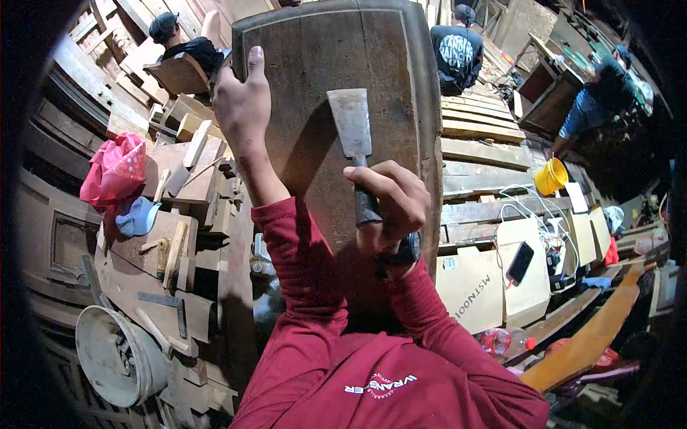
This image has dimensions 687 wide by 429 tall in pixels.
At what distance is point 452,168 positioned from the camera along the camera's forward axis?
4.862 feet

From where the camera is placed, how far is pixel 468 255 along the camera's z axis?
582mm

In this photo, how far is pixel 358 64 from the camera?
226mm

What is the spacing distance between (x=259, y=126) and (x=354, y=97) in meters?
0.112

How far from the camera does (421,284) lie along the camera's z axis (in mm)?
307

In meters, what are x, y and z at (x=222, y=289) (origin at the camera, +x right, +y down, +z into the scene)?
(-0.468, 0.288, 0.661)

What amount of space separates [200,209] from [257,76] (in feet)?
1.977

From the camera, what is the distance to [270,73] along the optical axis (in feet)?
0.711

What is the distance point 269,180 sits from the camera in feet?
0.746

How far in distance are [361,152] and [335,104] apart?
0.069 metres

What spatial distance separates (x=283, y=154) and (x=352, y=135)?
10.0 cm

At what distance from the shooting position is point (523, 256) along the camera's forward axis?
1.985ft

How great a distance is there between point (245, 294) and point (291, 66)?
0.884m

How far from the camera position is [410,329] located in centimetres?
32.4

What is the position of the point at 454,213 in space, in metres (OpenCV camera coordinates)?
(0.416, 0.012, 0.815)

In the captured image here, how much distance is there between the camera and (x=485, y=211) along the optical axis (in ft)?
2.773

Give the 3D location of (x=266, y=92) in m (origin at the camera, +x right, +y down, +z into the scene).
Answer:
(-0.095, -0.132, 0.205)

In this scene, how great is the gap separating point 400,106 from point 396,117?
0.66 inches
